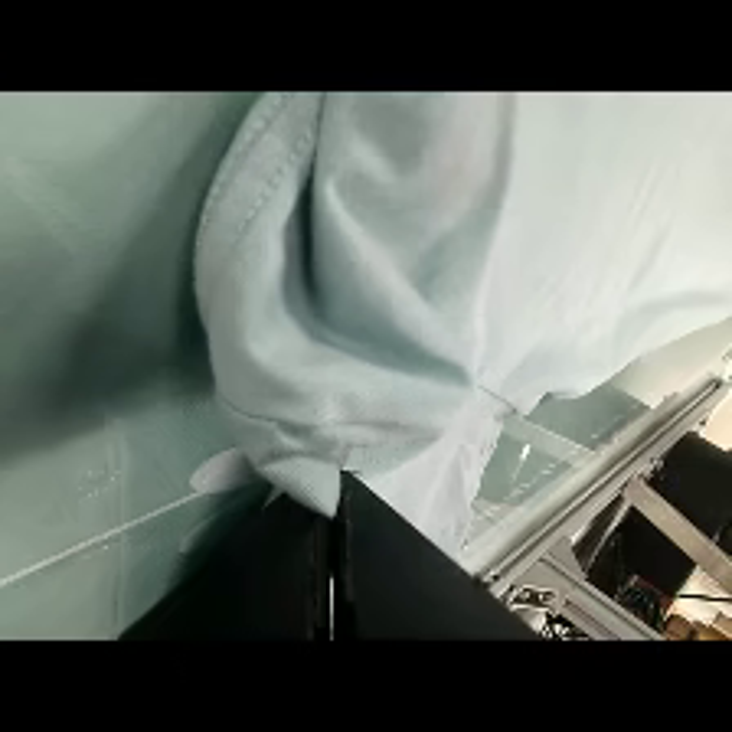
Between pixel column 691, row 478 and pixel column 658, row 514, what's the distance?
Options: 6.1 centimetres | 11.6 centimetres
6.1 centimetres

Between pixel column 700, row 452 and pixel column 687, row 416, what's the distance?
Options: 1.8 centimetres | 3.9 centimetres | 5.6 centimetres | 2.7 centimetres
3.9 centimetres

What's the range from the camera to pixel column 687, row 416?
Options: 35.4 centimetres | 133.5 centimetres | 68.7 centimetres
68.7 centimetres

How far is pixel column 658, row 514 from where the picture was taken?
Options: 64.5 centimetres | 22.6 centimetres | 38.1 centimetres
64.5 centimetres

